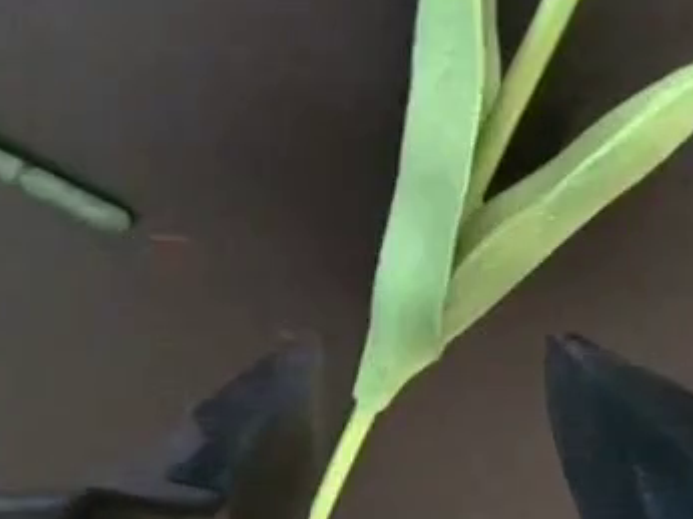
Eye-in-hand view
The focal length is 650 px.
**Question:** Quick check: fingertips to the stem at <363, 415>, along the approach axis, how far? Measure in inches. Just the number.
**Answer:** 0.5

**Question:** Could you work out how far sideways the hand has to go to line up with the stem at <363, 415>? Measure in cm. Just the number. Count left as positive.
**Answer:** 1.5

